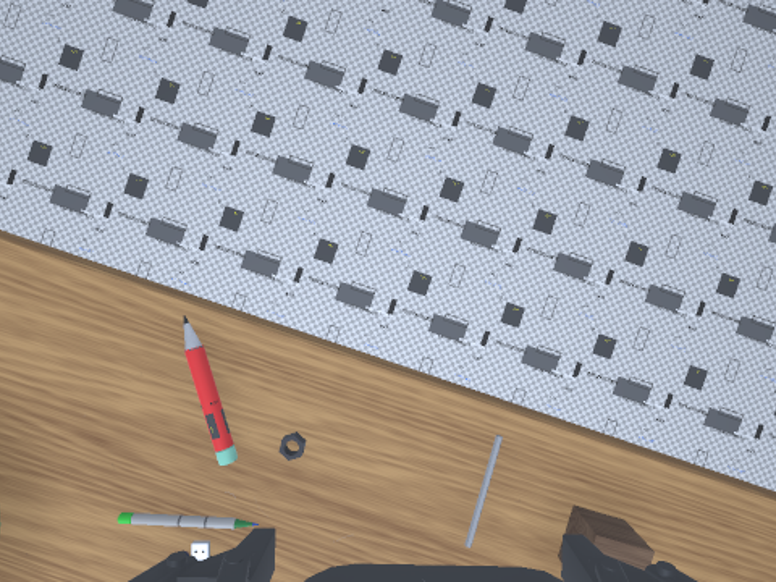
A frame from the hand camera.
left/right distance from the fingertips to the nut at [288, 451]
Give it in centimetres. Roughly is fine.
left: 8 centimetres
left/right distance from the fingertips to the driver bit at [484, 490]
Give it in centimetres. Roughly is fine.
right: 6 centimetres
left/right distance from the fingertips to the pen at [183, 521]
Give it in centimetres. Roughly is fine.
left: 16 centimetres
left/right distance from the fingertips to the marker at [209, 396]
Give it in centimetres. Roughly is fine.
left: 14 centimetres
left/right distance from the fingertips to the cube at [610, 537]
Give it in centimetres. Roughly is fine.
right: 13 centimetres
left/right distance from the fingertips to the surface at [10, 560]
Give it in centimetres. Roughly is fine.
left: 29 centimetres
